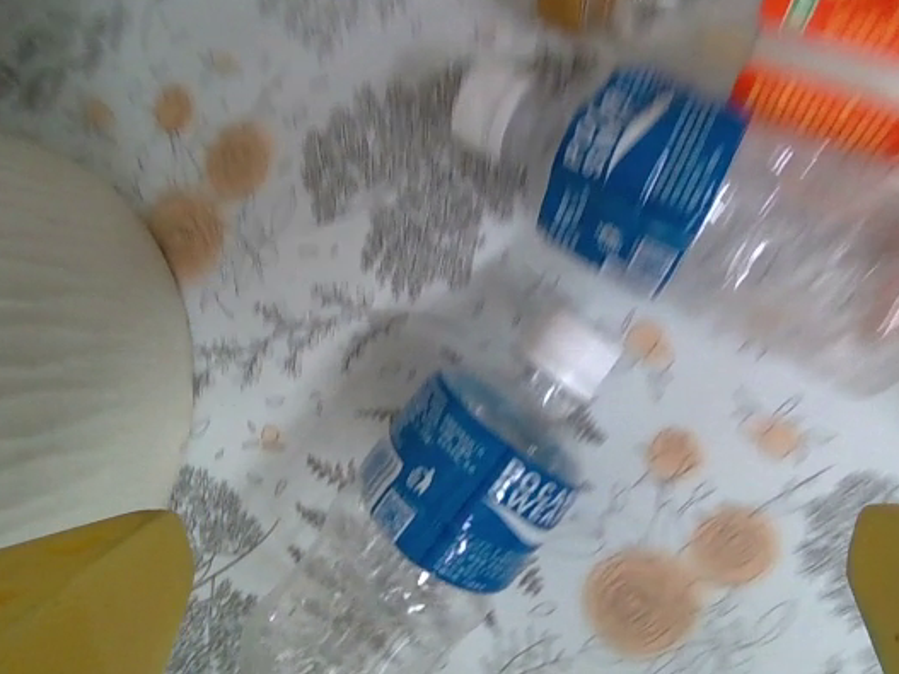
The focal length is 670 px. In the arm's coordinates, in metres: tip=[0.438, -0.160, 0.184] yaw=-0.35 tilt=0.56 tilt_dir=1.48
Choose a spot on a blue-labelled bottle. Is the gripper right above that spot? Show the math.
Blue-labelled bottle: at (471, 482)
Going straight down, the gripper lands at: (584, 421)
Error right in the picture ≈ -0.030 m
Error up in the picture ≈ -0.011 m
Picture right, in the arm's axes = (cos(yaw), sin(yaw)) = (cos(-0.35), sin(-0.35)) = (0.939, -0.343)
Picture up, in the arm's axes = (-sin(yaw), cos(yaw)) = (0.343, 0.939)
Move = error right * picture right + error up * picture up = -0.030 * (0.939, -0.343) + (-0.011) * (0.343, 0.939) = (-0.032, 0.000) m
New position = tip + move = (0.438, -0.160) + (-0.032, 0.000) = (0.406, -0.160) m
Distance to move = sqrt((-0.032)^2 + 0.000^2) = 0.032 m
Lined up (within 0.02 m)? 0.032 >= 0.02, so no
